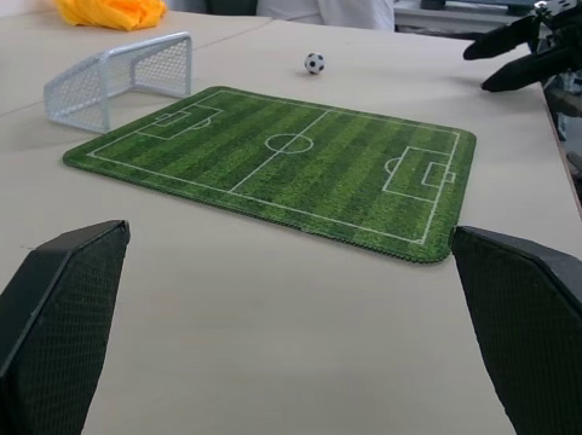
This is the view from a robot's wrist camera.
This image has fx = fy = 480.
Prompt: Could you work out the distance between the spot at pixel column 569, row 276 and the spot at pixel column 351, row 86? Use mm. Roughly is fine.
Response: approx. 427 millimetres

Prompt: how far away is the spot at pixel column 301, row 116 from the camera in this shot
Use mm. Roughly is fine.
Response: approx. 386 millimetres

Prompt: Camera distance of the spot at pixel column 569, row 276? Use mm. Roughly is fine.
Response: approx. 74 millimetres

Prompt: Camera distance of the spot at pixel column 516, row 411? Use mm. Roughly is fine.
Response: approx. 81 millimetres

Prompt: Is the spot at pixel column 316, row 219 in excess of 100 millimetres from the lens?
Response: yes

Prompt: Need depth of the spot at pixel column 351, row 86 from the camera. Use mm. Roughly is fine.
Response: approx. 478 millimetres

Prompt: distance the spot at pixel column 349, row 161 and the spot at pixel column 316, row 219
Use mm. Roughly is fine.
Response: approx. 81 millimetres

